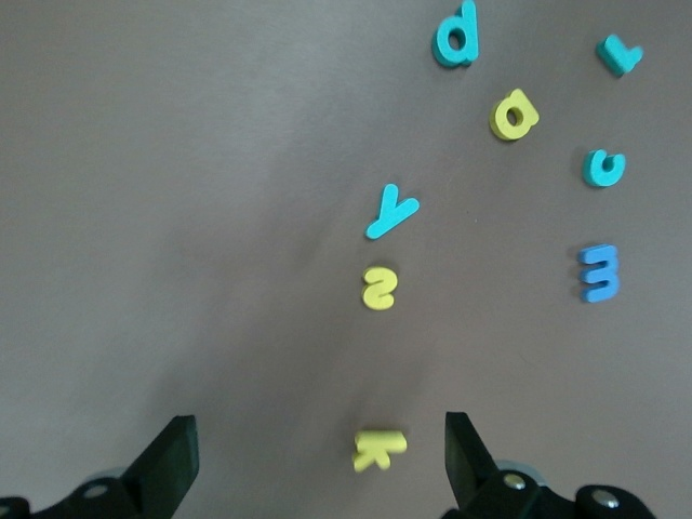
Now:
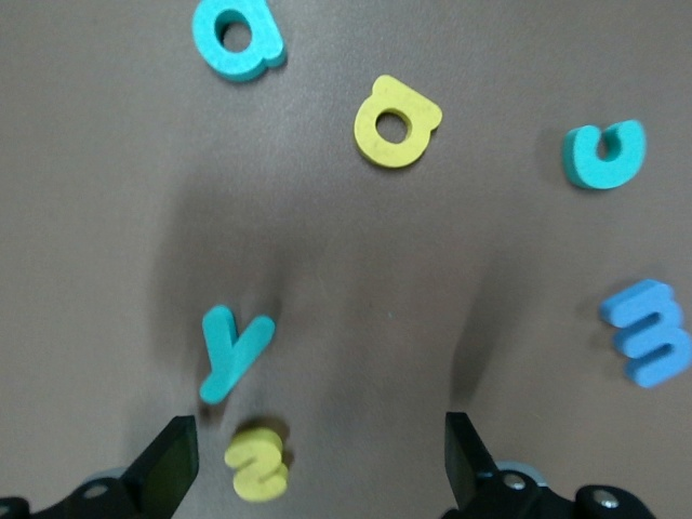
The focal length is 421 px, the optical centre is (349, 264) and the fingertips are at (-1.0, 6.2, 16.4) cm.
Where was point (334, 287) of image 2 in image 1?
[452, 196]
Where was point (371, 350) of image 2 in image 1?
[460, 239]
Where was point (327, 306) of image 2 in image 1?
[446, 205]
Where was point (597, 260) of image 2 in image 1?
[584, 225]
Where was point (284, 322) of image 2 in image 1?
[423, 206]
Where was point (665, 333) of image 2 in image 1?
[607, 274]
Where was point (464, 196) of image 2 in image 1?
[532, 168]
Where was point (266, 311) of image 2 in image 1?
[415, 197]
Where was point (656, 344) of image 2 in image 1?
[601, 279]
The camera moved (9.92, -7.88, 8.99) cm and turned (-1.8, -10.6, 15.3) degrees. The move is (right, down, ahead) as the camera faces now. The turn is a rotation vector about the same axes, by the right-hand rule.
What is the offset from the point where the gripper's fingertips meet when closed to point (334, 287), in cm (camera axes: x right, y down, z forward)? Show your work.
Same point in image 1: (452, 196)
Lens distortion: small
Corrected for the turn = (452, 196) rotated by (1.8, 10.6, -15.3) degrees = (514, 141)
Parallax in x = 514 - 334 = 180 px
Pixels from centre = 514 - 349 = 165 px
Depth = (focal length × move right - pixels from centre × move ahead) / parallax = (421 × 9.92 - 165 × 8.99) / 180 = (4176.32 - 1483.35) / 180 = 2692.97 / 180 = 15.0 cm
Right of the camera = (x - centre x) × depth / focal length = (334 - 349) × 15.0 / 421 = -0.5 cm
Down from the camera = (y - centre y) × depth / focal length = (287 - 264) × 15.0 / 421 = 0.8 cm
From the fingertips = (right, down, depth) - fingertips = (-0.5, 0.8, 15.0) - (-1.0, 6.2, 16.4) = (0.5, -5.4, -1.4) cm
If I closed now, would that point be between the fingertips? no
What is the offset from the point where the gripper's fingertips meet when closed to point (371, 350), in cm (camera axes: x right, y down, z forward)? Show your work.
Same point in image 1: (460, 239)
Lens distortion: small
Corrected for the turn = (460, 239) rotated by (1.8, 10.6, -15.3) degrees = (535, 182)
Parallax in y = 182 - 350 = -168 px
Pixels from centre = 182 - 264 = -82 px
Depth = (focal length × move down - pixels from centre × move ahead) / parallax = (421 × (-7.88) - (-82) × 8.99) / (-168) = (-3317.48 - (-737.18)) / (-168) = -2580.3 / (-168) = 15.4 cm
Right of the camera = (x - centre x) × depth / focal length = (371 - 349) × 15.4 / 421 = 0.8 cm
Down from the camera = (y - centre y) × depth / focal length = (350 - 264) × 15.4 / 421 = 3.1 cm
From the fingertips = (right, down, depth) - fingertips = (0.8, 3.1, 15.4) - (-1.0, 6.2, 16.4) = (1.8, -3.1, -1.0) cm
If I closed now, would that point be between the fingertips? no
